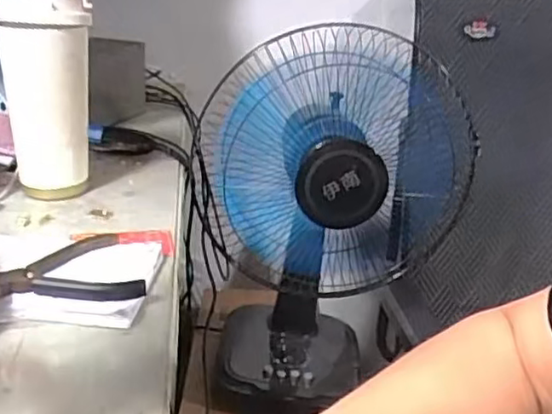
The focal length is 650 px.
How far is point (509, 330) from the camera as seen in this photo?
361 mm

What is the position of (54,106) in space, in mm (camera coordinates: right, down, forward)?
(-215, -98, 620)

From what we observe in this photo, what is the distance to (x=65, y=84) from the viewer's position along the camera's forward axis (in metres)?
0.61

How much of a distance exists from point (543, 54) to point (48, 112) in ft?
2.87

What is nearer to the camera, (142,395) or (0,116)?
(142,395)

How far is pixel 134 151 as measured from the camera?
753 mm

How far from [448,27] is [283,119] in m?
0.52

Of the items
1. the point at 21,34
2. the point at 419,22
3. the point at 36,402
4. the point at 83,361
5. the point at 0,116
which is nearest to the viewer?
the point at 36,402

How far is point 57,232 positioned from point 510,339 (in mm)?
389

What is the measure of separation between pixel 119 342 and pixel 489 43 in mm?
924

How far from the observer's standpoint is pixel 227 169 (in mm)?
760

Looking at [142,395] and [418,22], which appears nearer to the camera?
[142,395]

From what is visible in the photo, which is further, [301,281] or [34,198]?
[301,281]

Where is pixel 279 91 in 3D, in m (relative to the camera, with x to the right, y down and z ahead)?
(0.004, -0.125, 0.701)

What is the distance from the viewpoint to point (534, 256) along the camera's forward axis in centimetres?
117.0

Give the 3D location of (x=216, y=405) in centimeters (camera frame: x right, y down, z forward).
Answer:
(-7.6, 25.5, 82.8)

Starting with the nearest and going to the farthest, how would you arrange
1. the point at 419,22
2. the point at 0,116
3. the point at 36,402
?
the point at 36,402 < the point at 0,116 < the point at 419,22

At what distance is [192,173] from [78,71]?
196 mm

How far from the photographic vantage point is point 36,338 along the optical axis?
422mm

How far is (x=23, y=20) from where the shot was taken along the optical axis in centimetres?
56.3

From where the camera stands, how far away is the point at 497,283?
46.19 inches

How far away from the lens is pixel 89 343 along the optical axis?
1.387ft

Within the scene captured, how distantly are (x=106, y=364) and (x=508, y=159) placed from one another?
0.90 meters
